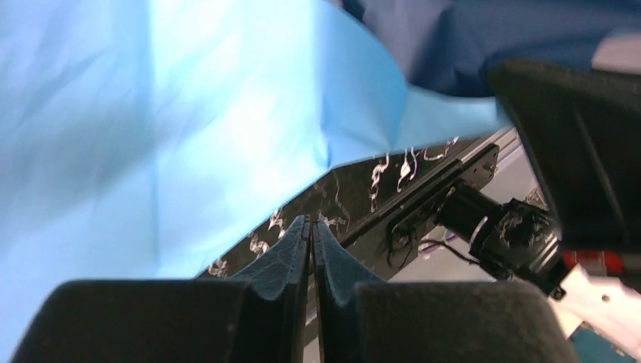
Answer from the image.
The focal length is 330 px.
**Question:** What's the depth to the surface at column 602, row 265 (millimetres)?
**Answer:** Around 132 mm.

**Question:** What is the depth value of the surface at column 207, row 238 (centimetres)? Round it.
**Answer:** Roughly 22 cm.

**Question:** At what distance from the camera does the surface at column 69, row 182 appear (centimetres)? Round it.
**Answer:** 16 cm.

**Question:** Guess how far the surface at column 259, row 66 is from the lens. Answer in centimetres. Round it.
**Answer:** Estimated at 19 cm.

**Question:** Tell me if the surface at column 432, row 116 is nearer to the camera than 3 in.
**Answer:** nope

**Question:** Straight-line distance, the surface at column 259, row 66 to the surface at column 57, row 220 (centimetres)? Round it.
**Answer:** Close to 14 cm.

